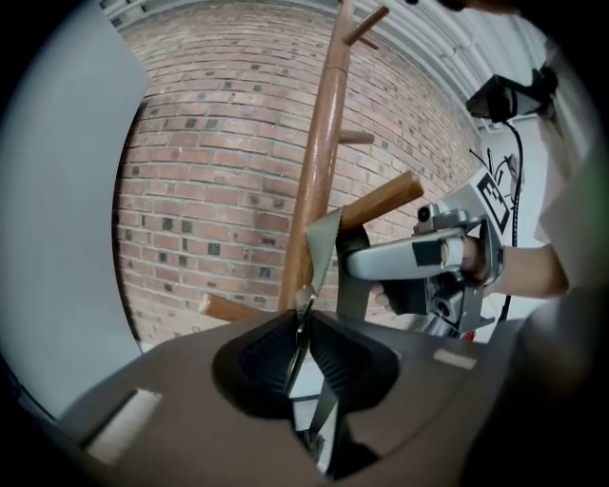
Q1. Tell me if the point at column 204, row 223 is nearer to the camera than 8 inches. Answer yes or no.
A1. No

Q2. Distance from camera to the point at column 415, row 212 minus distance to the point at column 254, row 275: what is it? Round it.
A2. My estimate is 5 inches.

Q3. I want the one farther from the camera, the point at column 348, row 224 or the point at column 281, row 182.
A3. It would be the point at column 281, row 182.

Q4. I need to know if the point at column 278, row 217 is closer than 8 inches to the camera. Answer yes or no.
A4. No

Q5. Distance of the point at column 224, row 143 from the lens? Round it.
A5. 14 inches from the camera.

